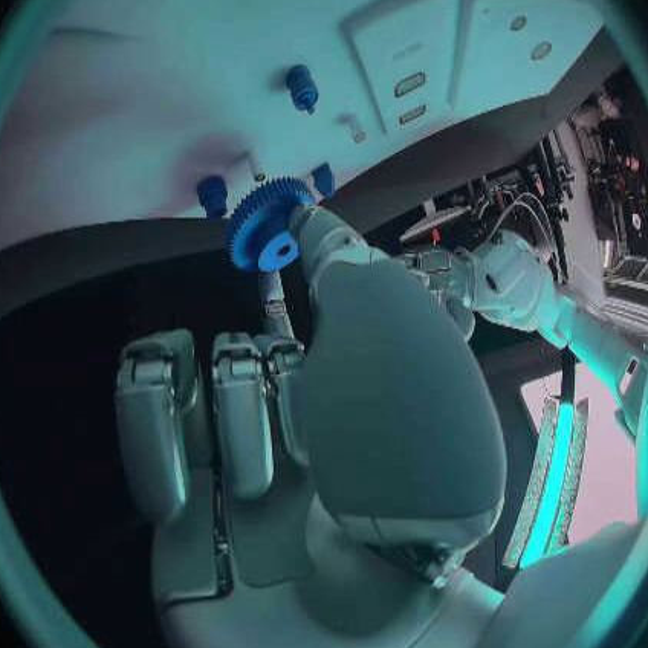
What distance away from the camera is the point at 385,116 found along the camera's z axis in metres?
0.12

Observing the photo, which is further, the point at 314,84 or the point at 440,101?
the point at 440,101

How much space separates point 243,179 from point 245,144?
37mm

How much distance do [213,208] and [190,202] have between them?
0.097 feet

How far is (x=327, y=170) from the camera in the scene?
174 mm

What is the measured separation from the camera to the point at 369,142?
161 millimetres

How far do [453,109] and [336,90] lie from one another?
0.413ft

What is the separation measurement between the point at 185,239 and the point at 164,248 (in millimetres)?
27

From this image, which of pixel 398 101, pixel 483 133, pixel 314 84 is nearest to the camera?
pixel 314 84

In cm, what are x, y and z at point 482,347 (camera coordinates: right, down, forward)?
(207.5, 26.9, 223.3)

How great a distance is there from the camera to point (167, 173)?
92 millimetres

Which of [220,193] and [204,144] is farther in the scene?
[220,193]

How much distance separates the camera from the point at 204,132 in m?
0.08

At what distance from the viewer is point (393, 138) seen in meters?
0.16

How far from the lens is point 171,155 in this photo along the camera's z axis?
0.269ft

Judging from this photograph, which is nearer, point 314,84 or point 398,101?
point 314,84

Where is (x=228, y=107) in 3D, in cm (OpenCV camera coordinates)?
(-4.9, -8.8, 7.6)

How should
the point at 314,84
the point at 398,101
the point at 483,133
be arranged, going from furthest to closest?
the point at 483,133 > the point at 398,101 > the point at 314,84

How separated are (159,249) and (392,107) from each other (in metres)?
0.25

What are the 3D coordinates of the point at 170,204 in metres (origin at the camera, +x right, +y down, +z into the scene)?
(-0.117, -0.072, 0.120)

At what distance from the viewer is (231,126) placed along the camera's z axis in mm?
88

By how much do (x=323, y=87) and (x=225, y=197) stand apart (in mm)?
92

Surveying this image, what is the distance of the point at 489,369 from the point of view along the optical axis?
2008 mm
